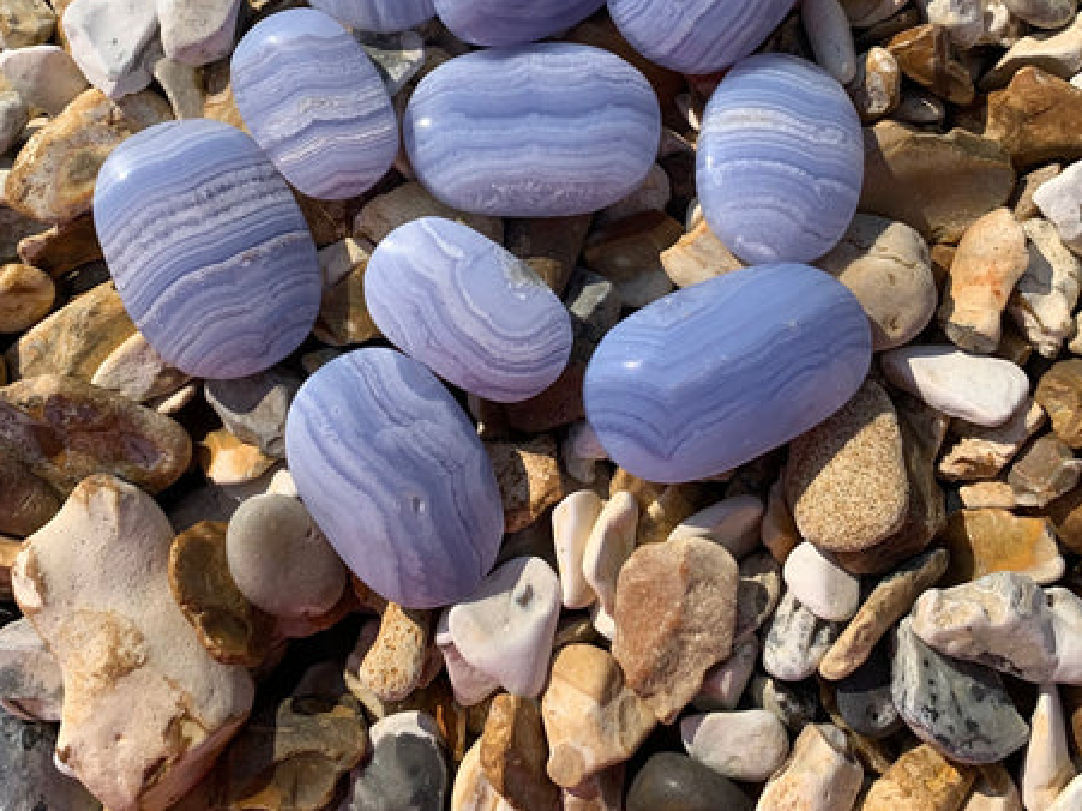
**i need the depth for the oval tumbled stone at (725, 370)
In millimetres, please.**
~195 mm

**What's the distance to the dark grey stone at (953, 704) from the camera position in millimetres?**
~189 mm

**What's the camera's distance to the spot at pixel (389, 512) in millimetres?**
~196 mm

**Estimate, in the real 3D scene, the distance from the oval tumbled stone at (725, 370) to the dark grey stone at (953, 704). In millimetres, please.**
~40 mm

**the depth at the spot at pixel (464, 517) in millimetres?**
~198 mm

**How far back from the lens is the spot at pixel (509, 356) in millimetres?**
~199 mm

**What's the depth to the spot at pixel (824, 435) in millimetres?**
~199 mm

